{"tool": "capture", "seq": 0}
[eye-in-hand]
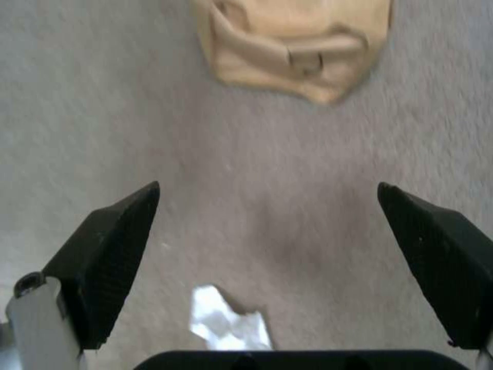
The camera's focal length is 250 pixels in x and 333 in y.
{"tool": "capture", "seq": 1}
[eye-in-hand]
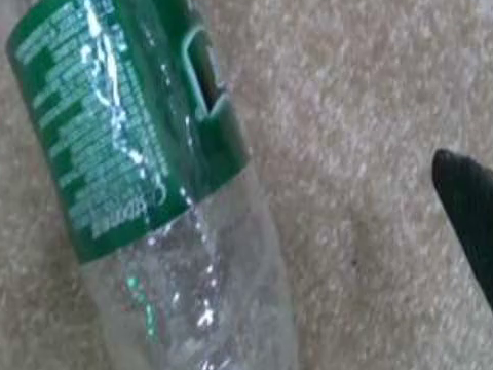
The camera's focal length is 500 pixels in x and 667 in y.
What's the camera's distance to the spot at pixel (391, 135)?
Roughly 218 millimeters
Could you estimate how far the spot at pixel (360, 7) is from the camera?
Roughly 216 millimeters
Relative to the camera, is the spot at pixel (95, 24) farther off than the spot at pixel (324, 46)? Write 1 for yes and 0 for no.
0
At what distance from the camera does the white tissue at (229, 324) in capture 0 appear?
Roughly 233 millimeters
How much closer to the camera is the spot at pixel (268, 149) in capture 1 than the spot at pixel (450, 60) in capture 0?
53 millimeters
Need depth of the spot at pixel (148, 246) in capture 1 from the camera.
Roughly 129 millimeters
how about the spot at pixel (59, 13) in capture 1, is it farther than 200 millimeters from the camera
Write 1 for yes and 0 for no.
0
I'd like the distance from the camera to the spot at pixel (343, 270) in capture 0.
Roughly 233 millimeters
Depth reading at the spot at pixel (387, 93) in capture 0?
Roughly 255 millimeters
